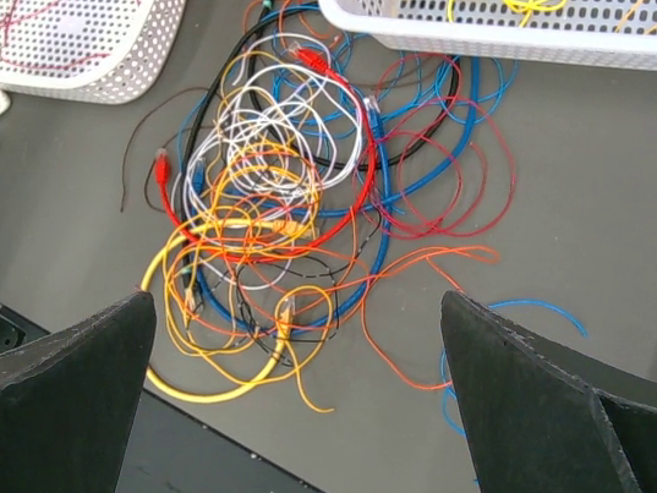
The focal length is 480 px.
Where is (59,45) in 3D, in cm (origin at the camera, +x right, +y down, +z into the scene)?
(-33.3, -24.8, 57.0)

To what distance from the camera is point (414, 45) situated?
431mm

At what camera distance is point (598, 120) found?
16.62 inches

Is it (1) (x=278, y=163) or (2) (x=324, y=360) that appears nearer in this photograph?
(2) (x=324, y=360)

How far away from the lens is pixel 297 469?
414 mm

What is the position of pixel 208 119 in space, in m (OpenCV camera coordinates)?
(-0.129, -0.137, 0.507)

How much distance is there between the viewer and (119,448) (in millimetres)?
118

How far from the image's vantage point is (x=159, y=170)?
49.6 cm

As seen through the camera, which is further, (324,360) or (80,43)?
(80,43)

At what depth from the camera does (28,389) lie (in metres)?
0.078

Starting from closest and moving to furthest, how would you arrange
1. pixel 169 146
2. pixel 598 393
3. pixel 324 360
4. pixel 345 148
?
pixel 598 393
pixel 324 360
pixel 345 148
pixel 169 146

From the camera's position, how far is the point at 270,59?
1.653 feet

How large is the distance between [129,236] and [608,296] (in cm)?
45.2

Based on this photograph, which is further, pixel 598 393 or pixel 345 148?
pixel 345 148

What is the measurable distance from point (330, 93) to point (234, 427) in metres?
0.332

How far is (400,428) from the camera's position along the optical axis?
0.405 meters

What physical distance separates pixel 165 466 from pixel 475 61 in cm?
47.4

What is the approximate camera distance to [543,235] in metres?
0.413

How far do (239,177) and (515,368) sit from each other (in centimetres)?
40.9

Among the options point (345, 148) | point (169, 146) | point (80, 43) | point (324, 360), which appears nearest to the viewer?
point (324, 360)

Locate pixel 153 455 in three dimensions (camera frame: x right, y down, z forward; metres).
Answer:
(-0.162, 0.193, 0.438)

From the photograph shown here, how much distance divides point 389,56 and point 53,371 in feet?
1.508

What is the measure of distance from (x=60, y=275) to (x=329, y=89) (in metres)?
0.349
